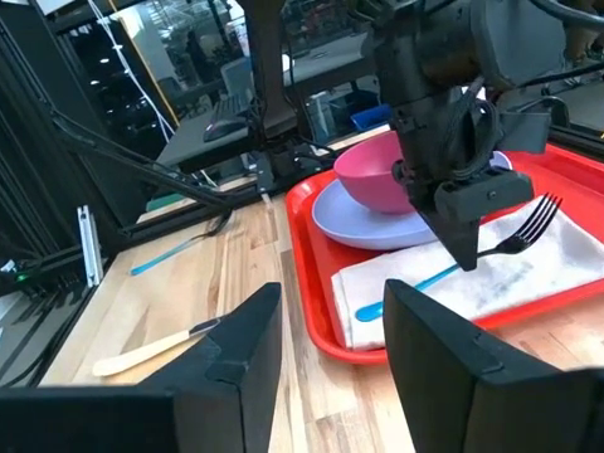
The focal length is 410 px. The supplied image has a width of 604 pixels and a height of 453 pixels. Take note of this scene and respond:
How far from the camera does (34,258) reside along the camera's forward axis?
82.5 centimetres

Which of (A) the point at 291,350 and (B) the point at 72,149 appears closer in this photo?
(A) the point at 291,350

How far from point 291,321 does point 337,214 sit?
19.0 centimetres

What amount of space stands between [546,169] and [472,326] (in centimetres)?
52.6

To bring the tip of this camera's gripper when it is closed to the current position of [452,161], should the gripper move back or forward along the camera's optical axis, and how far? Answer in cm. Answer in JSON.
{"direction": "forward", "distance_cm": 19.7}

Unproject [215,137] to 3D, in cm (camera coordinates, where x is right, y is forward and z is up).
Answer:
(-23.9, 112.3, 24.5)

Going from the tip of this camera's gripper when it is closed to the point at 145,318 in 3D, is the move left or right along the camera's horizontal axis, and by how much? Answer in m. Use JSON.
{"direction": "left", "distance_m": 0.213}

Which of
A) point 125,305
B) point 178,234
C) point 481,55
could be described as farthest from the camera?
point 178,234

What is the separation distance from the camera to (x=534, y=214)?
386 millimetres

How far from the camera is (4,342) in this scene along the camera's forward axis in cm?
262.6

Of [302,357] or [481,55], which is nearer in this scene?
[481,55]

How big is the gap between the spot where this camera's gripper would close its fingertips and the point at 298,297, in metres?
0.353

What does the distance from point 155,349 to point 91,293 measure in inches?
10.88

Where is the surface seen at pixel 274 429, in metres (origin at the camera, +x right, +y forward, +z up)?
(-0.021, 0.316, -0.158)

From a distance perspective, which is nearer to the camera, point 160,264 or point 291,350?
point 291,350

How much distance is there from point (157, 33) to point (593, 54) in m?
3.623

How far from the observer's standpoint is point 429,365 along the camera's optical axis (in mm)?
74

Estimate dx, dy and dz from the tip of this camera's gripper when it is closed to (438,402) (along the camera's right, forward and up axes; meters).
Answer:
(0.016, -0.038, -0.012)

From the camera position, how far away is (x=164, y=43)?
3.581 m

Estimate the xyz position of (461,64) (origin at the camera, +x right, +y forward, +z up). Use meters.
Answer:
(0.100, 0.259, 0.102)

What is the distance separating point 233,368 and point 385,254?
39.7 cm

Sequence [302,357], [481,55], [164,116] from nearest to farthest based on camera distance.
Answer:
[481,55] → [302,357] → [164,116]

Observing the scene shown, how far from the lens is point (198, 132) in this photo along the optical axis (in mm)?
1288

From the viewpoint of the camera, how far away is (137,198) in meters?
0.931

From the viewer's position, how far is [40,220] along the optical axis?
2.607 meters

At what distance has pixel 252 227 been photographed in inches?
26.34

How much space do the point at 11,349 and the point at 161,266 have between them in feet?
8.427
